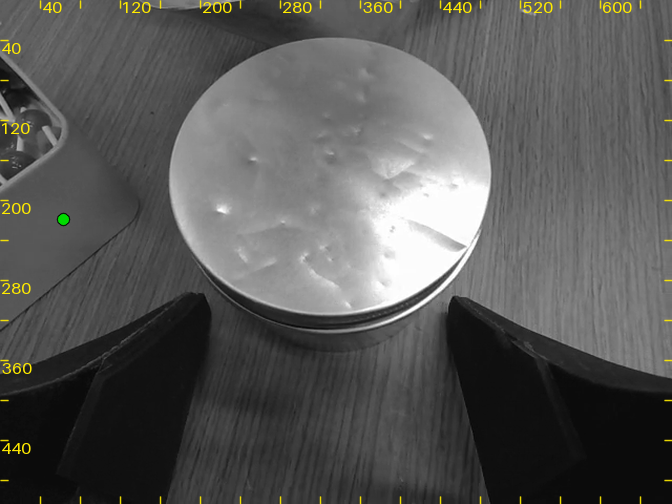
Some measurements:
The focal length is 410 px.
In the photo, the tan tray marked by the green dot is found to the left of the gripper.
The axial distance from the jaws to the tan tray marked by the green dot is 2.2cm.
